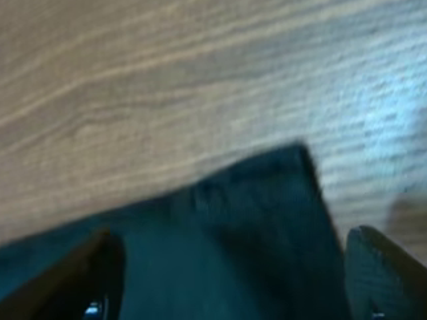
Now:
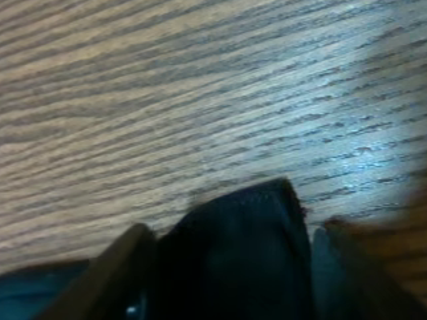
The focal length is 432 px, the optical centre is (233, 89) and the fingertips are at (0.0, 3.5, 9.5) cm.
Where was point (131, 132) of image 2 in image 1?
[176, 118]
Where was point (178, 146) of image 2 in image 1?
[206, 128]
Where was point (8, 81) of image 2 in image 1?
[91, 82]
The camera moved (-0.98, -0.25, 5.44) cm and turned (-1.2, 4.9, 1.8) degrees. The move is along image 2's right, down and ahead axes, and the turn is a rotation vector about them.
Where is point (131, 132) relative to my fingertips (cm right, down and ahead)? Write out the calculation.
In image 1: (176, 118)
Lens distortion: small
Corrected for the turn = (176, 118) rotated by (1.2, -4.9, -1.8) degrees = (139, 112)
Disparity in y = 112 − 132 = -20 px
Pixels from centre = 112 − 89 = 23 px
Depth = (focal length × move down − pixels from centre × move ahead) ÷ disparity = (432 × (-0.25) − 23 × 5.44) ÷ (-20) = (-108 − 125.12) ÷ (-20) = -233.12 ÷ (-20) = 11.7 cm
Right of the camera = (x − centre x) × depth ÷ focal length = (131 − 233) × 11.7 ÷ 432 = -2.8 cm
Down from the camera = (y − centre y) × depth ÷ focal length = (132 − 89) × 11.7 ÷ 432 = 1.2 cm
From the fingertips = (right, down, depth) − fingertips = (-2.8, 1.2, 11.7) − (0.0, 3.5, 9.5) = (-2.8, -2.3, 2.2) cm
If I closed now, would that point be between the fingertips? no
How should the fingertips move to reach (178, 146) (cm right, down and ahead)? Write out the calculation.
In image 1: (206, 128)
Lens distortion: small
Corrected for the turn = (206, 128) rotated by (1.2, -4.9, -1.8) degrees = (170, 121)
Disparity in y = 121 − 146 = -25 px
Pixels from centre = 121 − 89 = 32 px
Depth = (focal length × move down − pixels from centre × move ahead) ÷ disparity = (432 × (-0.25) − 32 × 5.44) ÷ (-25) = (-108 − 174.08) ÷ (-25) = -282.08 ÷ (-25) = 11.3 cm
Right of the camera = (x − centre x) × depth ÷ focal length = (178 − 233) × 11.3 ÷ 432 = -1.4 cm
Down from the camera = (y − centre y) × depth ÷ focal length = (146 − 89) × 11.3 ÷ 432 = 1.5 cm
From the fingertips = (right, down, depth) − fingertips = (-1.4, 1.5, 11.3) − (0.0, 3.5, 9.5) = (-1.4, -2.0, 1.8) cm
If I closed now, would that point be between the fingertips? no
